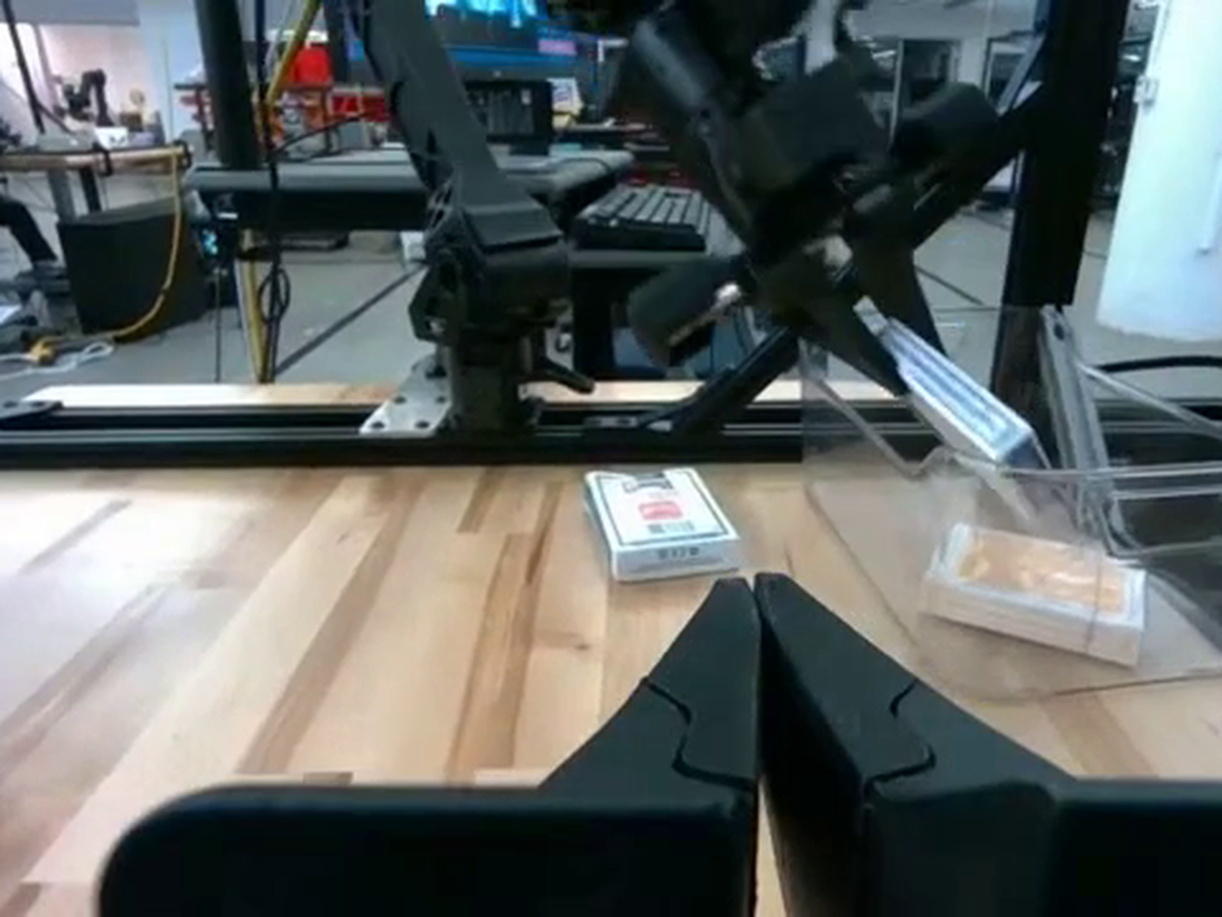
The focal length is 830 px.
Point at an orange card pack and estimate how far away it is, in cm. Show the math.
Position in the image: (1034, 584)
Edge pixels: (932, 560), (1141, 615)
Apparent span = sqrt((1141 - 932)**2 + (615 - 560)**2) = 216 px
Real span ~ 8.5 cm
Distance from the camera = focal length * real span / apparent span = 830 * 8.5 / 216 = 32.7 cm
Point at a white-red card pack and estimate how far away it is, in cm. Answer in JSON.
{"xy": [658, 520], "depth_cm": 43.9}
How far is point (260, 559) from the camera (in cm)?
43.5
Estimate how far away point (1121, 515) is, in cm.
30.7
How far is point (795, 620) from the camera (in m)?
0.09
